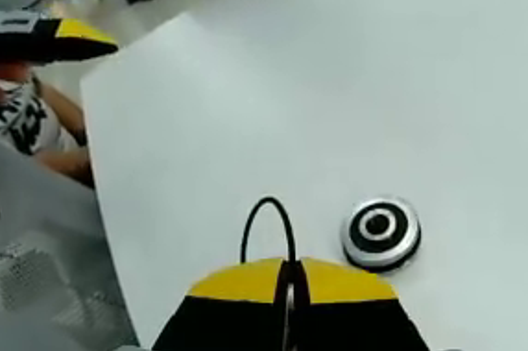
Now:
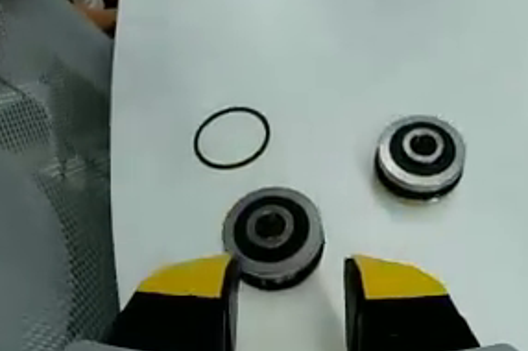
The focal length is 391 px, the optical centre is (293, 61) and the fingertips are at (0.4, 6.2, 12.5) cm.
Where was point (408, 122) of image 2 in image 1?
[361, 208]
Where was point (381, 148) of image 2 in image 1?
[344, 238]
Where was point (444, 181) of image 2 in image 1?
[405, 248]
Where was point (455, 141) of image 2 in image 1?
[405, 211]
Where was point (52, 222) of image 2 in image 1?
out of view
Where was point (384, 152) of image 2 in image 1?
[348, 240]
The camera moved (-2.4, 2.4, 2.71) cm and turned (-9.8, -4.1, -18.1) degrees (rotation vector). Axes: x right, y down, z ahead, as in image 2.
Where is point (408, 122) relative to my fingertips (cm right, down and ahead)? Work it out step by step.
Match in image 1: (361, 208)
Lens distortion: small
With the camera's turn undone = (361, 208) rotated by (9.8, 4.1, 18.1) degrees = (348, 155)
Shift in x = 348 - 408 = -60 px
Pixels from centre = 348 - 293 = 55 px
Depth = (focal length * move right - pixels from centre * move ahead) / shift = (391 * (-2.4) - 55 * 2.71) / (-60) = (-938.4 - 149.05) / (-60) = -1087.45 / (-60) = 18.1 cm
Right of the camera ≈ 5.6 cm
Down from the camera ≈ 3.0 cm
From the fingertips = (right, down, depth) - fingertips = (5.6, 3.0, 18.1) - (0.4, 6.2, 12.5) = (5.2, -3.2, 5.6) cm
Between the fingers? no
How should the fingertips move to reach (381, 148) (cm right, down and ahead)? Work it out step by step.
Match in image 1: (344, 238)
Lens distortion: large, but it has little effect on this depth
With the camera's turn undone = (344, 238) rotated by (9.8, 4.1, 18.1) degrees = (324, 175)
Shift in x = 324 - 381 = -57 px
Pixels from centre = 324 - 293 = 31 px
Depth = (focal length * move right - pixels from centre * move ahead) / shift = (391 * (-2.4) - 31 * 2.71) / (-57) = (-938.4 - 84.01) / (-57) = -1022.41 / (-57) = 17.9 cm
Right of the camera ≈ 4.2 cm
Down from the camera ≈ 4.1 cm
From the fingertips = (right, down, depth) - fingertips = (4.2, 4.1, 17.9) - (0.4, 6.2, 12.5) = (3.8, -2.1, 5.4) cm
Between the fingers? no
